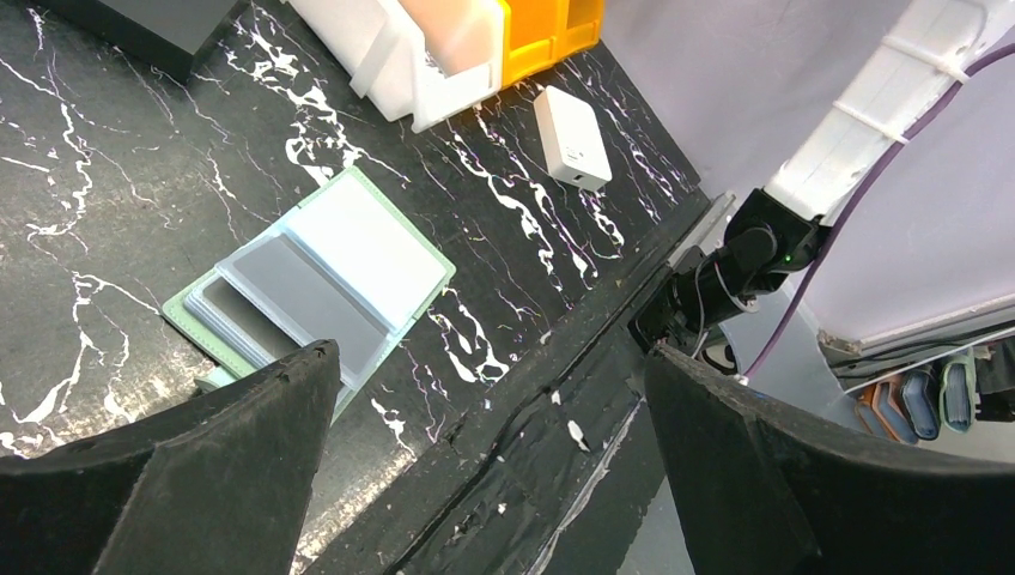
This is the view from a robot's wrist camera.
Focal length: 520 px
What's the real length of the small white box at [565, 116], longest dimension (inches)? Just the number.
4.3
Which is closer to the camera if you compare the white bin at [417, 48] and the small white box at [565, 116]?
white bin
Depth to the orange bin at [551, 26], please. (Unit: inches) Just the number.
20.3
